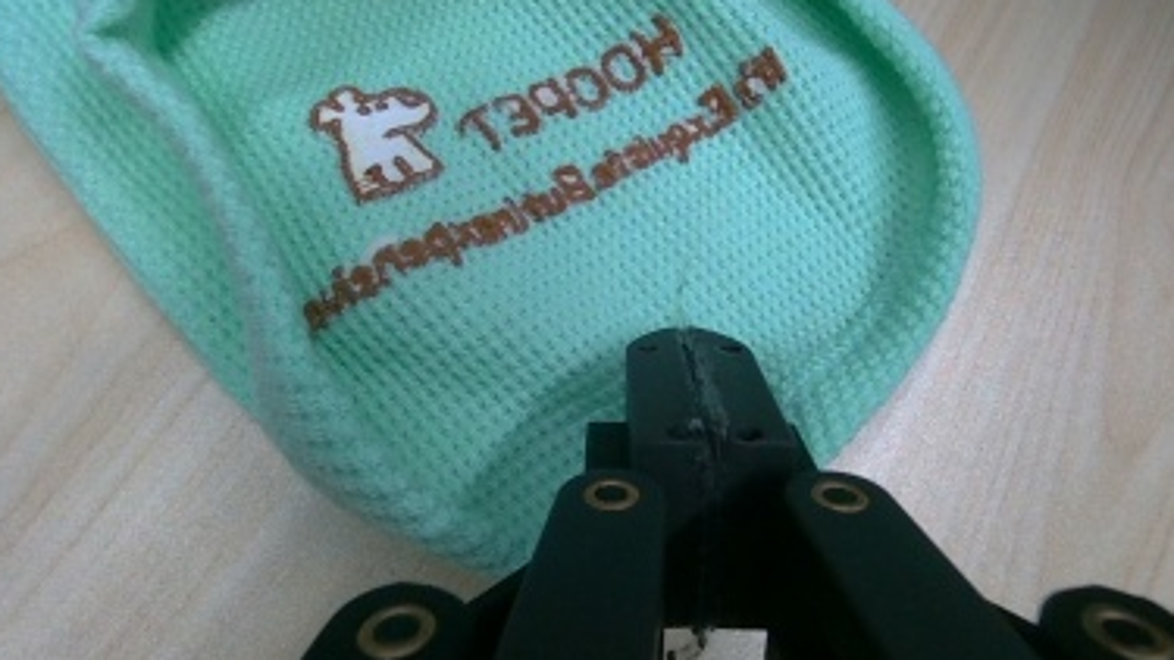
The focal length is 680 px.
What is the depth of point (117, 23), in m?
0.093
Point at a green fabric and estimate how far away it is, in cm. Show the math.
Position in the image: (587, 204)
Edges: (136, 270), (959, 270)
Size in pixels = 959 - 136 = 823 px
True size ≈ 12.0 cm
Depth = focal length × true size / size in pixels = 680 × 12.0 / 823 = 9.9 cm
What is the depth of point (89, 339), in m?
0.105
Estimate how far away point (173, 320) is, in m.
0.096
